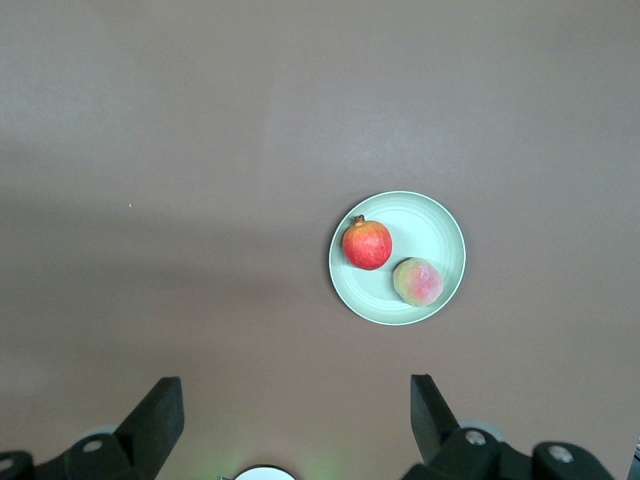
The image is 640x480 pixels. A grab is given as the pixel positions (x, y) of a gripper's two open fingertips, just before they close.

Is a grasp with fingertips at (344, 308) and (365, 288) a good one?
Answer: Yes

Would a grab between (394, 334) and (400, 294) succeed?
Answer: No

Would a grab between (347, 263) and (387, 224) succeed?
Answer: Yes

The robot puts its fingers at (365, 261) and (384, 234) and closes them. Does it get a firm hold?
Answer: No

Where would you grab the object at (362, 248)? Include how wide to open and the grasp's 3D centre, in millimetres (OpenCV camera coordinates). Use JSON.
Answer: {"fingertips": [[343, 261], [390, 226]], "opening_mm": 90, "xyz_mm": [69, 4, 604]}

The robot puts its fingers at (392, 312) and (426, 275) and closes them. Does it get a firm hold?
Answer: No

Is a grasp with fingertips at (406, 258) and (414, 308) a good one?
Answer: Yes

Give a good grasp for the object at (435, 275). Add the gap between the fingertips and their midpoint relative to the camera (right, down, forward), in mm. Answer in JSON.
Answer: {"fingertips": [[395, 300], [437, 262]], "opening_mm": 89, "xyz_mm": [151, 64, 621]}

